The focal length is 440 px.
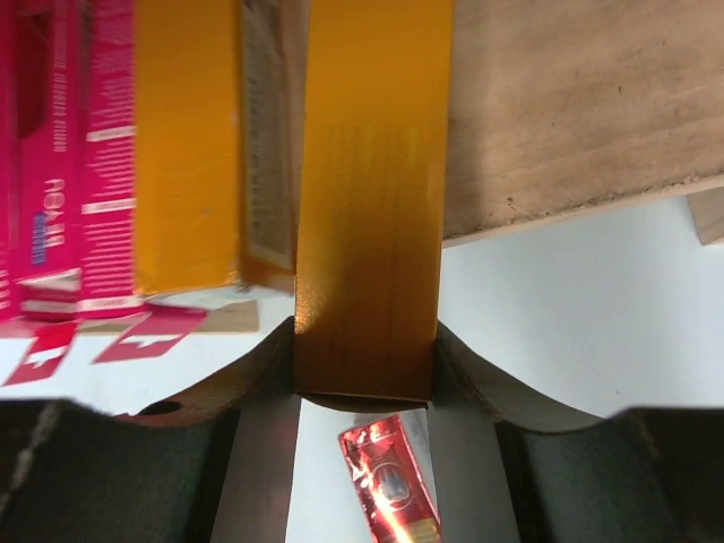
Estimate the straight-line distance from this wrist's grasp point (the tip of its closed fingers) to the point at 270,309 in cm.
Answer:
28.6

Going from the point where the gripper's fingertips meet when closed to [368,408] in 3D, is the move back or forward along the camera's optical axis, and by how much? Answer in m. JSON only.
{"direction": "back", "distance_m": 0.022}

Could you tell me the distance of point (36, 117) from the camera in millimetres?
197

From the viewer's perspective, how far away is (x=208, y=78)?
146 mm

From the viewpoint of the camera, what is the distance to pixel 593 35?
15.8cm

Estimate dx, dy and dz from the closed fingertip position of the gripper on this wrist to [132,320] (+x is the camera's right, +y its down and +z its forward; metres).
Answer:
(-0.085, 0.000, 0.012)

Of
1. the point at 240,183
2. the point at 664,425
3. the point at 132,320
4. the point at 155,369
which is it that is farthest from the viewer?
the point at 155,369

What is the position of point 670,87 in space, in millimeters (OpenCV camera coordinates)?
(103, -64, 149)

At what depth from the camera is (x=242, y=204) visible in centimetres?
13.9

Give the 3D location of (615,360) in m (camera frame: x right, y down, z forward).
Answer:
(0.188, 0.065, 0.331)

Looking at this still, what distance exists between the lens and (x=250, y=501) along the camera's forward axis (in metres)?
0.08

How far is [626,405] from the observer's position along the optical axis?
337mm

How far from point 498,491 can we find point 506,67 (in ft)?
0.51

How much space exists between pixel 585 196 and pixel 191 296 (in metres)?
0.14

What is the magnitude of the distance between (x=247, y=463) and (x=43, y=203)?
6.47 inches

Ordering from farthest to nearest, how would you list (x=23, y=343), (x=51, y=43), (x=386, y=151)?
(x=23, y=343)
(x=51, y=43)
(x=386, y=151)

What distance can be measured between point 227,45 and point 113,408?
1.461 feet

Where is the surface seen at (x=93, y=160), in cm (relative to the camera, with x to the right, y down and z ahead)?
(-10.8, -4.5, 17.3)

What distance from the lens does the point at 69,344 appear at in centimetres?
20.0

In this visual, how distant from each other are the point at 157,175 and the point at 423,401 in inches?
4.37

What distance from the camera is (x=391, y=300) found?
11.9 cm

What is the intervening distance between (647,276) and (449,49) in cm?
29.4

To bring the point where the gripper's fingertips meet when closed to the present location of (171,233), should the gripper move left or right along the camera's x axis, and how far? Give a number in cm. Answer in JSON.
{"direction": "left", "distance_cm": 6.2}

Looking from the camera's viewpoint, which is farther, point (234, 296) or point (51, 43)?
point (51, 43)

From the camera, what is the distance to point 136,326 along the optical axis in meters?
0.16

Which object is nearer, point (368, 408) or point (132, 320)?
point (368, 408)

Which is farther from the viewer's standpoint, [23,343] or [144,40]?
[23,343]
